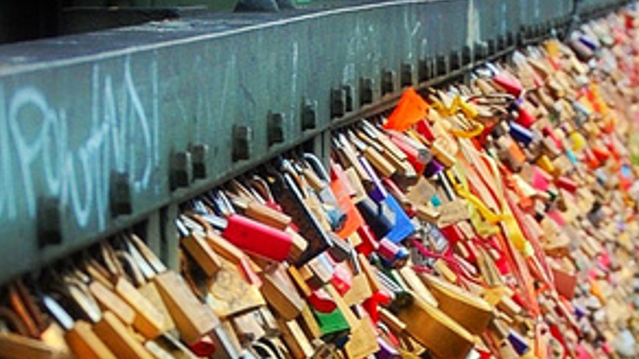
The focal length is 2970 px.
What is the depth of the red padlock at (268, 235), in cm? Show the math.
Edge pixels: (225, 221), (303, 252)
Actual span ≈ 8.3 cm
Span in the image = √((303 - 225)² + (252 - 221)²) = 84 px
Distance from the camera = focal length × actual span / span in the image = 2970 × 8.3 / 84 = 293.5 cm
